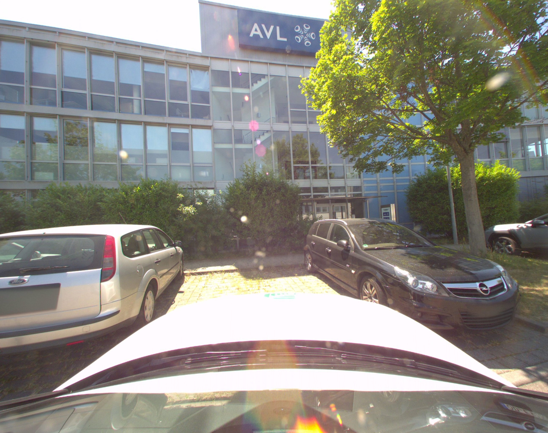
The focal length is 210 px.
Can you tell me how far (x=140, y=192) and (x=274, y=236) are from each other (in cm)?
534

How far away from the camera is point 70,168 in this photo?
10.3 meters

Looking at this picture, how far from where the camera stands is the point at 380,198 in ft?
45.8

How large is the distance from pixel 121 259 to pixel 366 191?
1405 centimetres

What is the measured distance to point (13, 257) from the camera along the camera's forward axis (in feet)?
8.31

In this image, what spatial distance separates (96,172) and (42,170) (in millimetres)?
2104

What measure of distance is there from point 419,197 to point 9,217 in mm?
17801

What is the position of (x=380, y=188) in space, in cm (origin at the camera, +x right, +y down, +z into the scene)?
(699, -180, 1401)

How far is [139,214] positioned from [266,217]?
461 cm

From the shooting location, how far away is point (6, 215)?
7.01 meters

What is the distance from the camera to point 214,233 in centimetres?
757

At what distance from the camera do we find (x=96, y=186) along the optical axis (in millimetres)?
9031

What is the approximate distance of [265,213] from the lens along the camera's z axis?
840 centimetres

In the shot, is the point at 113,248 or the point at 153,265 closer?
the point at 113,248

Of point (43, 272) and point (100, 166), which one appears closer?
point (43, 272)

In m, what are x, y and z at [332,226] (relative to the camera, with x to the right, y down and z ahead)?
(1.25, 0.27, 4.74)

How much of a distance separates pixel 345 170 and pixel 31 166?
1670 centimetres

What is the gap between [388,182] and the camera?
14.1m

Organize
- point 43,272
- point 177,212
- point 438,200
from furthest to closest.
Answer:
point 438,200 > point 177,212 > point 43,272

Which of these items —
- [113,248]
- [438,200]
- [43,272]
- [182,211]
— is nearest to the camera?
[43,272]

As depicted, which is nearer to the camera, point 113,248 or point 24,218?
point 113,248

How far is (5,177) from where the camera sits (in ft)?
31.3

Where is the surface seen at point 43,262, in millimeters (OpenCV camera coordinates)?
(-2510, 503, 2201)
